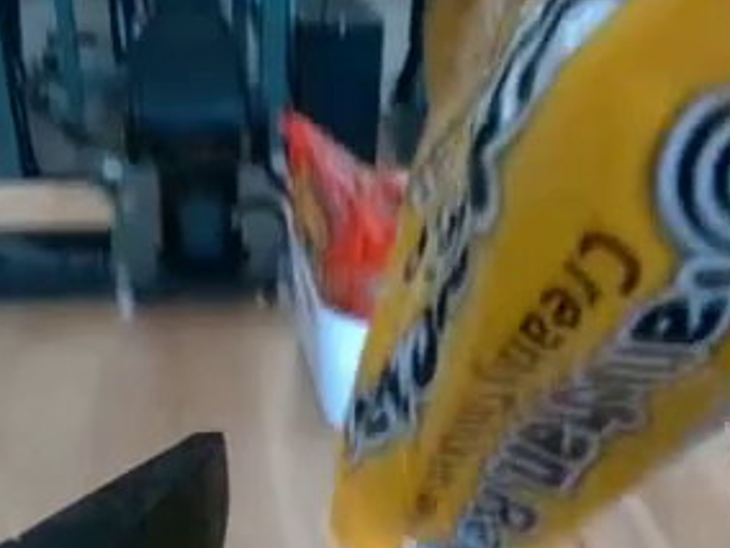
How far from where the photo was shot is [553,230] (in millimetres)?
76

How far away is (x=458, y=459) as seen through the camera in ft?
0.334

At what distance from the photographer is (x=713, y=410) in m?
0.085

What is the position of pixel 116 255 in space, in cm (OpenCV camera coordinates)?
(-16.6, -1.1, 57.1)

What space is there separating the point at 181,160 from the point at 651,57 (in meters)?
0.502

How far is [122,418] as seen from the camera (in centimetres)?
46.9

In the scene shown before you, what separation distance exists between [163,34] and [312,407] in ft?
0.766

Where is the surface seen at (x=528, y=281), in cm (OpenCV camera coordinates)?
(1.6, 0.1, 8.0)

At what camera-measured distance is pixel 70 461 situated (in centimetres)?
43.5

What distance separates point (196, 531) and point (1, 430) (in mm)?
407

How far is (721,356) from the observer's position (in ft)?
0.260

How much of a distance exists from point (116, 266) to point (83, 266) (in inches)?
0.95

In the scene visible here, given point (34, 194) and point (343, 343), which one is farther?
point (34, 194)

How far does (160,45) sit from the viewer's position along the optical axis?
0.505m

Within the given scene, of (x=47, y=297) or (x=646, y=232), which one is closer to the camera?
(x=646, y=232)

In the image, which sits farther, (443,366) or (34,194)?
(34,194)

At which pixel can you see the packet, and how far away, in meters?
(703, 212), 0.069 meters

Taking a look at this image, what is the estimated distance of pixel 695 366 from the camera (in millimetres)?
81
